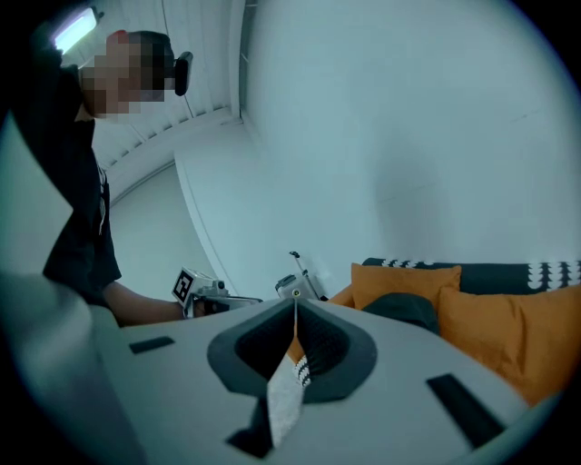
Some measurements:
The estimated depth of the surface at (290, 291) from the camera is 1249 millimeters.
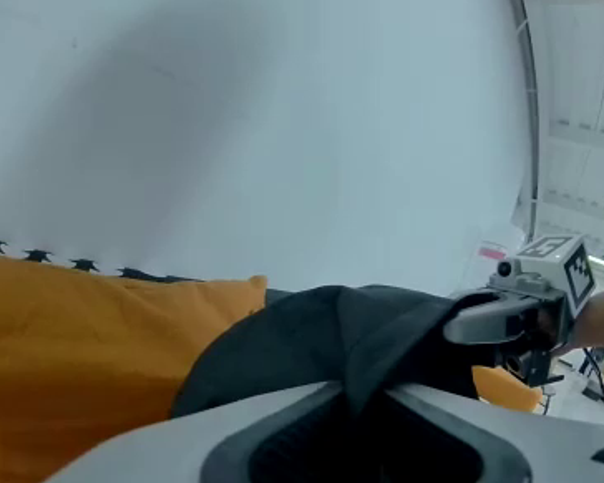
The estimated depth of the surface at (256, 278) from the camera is 400 millimeters.
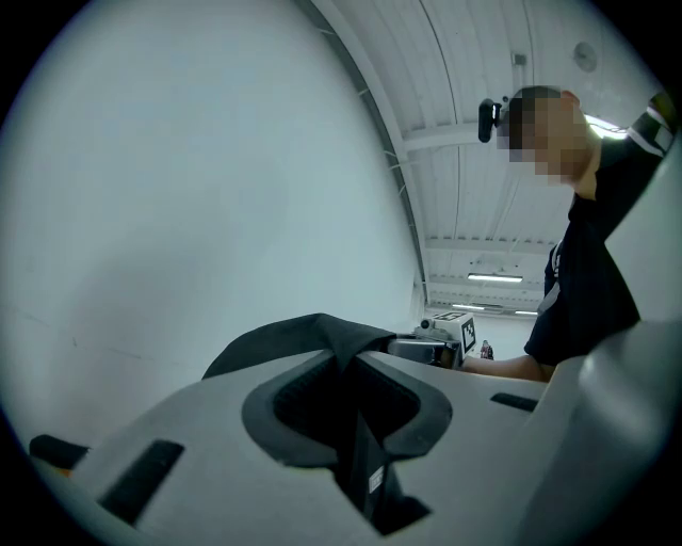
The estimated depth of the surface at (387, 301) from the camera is 1528 millimeters.
